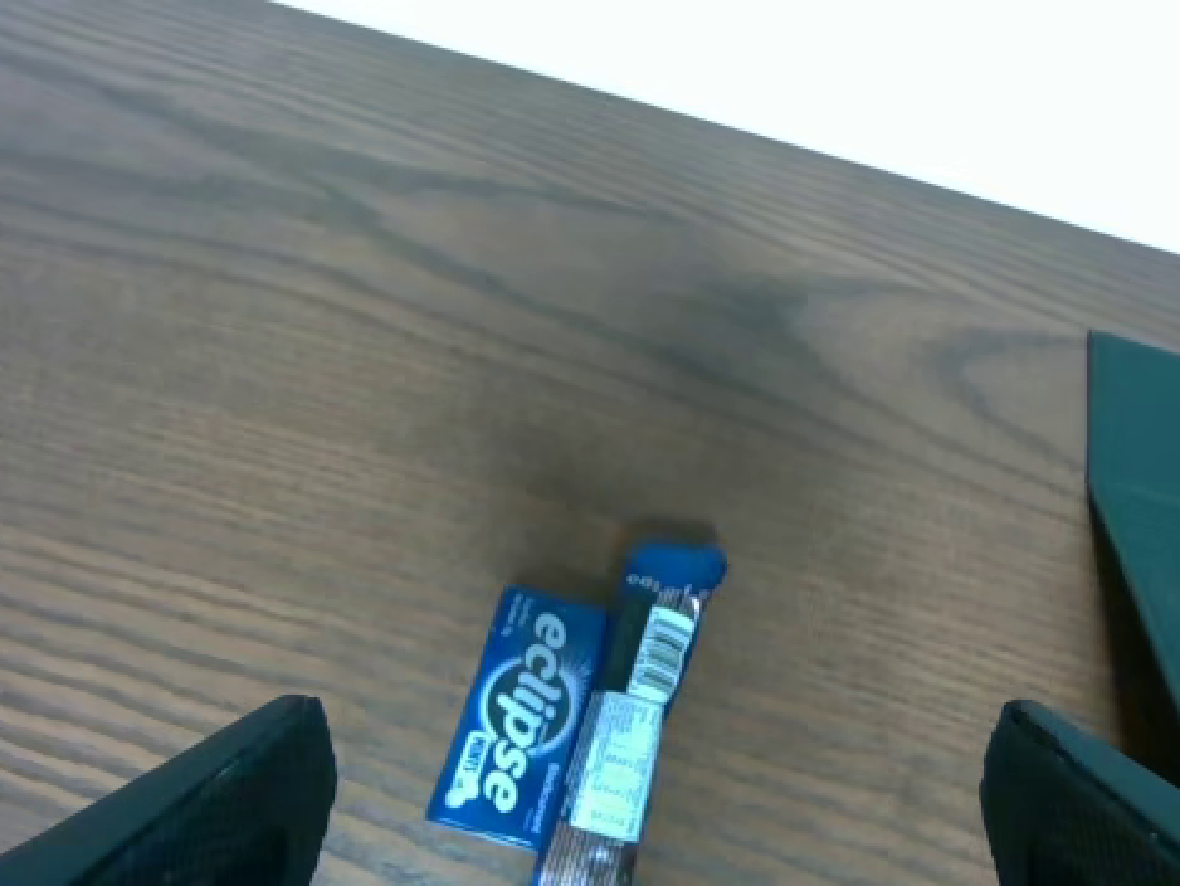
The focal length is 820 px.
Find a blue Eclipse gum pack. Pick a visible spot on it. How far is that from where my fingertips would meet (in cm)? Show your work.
Where the fingertips would meet: pixel (645, 744), depth ≈ 9.5 cm
Blue Eclipse gum pack: pixel (499, 791), depth ≈ 24.9 cm
Forward = object depth − fingertip depth = 24.9 − 9.5 = 15.4 cm
Right of the fingertips ≈ -4.6 cm
Down from the fingertips ≈ 6.9 cm
Distance = √(forward² + right² + down²) = √(15.4² + (-4.6)² + 6.9²) = 17.5 cm
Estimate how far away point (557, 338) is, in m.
0.34
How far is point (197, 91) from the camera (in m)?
0.37
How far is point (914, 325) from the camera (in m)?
0.37
